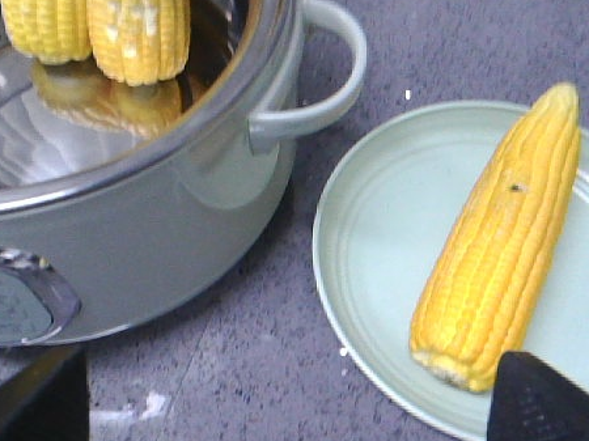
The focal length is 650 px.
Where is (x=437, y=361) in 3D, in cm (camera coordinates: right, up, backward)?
(6.6, -6.6, -29.9)

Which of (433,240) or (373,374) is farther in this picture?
(433,240)

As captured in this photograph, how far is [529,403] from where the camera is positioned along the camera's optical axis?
0.339 feet

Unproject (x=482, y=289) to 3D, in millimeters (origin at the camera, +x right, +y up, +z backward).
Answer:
(86, -32, -298)

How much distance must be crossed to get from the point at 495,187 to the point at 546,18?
0.208 m

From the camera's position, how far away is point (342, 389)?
0.325 m

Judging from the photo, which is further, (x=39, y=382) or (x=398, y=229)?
(x=398, y=229)

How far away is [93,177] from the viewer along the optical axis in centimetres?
22.8

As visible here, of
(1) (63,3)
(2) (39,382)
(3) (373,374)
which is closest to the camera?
(2) (39,382)

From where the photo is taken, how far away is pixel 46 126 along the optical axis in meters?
0.370

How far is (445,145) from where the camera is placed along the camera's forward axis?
0.388 m

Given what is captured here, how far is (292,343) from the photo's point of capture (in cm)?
33.7

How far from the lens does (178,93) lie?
36.7cm

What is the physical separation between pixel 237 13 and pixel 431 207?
0.497ft

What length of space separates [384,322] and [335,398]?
0.151 feet

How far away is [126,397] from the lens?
1.052 ft

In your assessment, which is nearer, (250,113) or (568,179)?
(250,113)

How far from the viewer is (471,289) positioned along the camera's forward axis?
299mm

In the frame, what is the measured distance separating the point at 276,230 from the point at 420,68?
161 millimetres

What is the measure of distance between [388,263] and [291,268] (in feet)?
0.175

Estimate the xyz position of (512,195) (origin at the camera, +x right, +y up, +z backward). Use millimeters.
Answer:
(108, 12, -322)

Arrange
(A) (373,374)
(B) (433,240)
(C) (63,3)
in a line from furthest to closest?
(B) (433,240) > (C) (63,3) > (A) (373,374)

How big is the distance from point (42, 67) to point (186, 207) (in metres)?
0.162
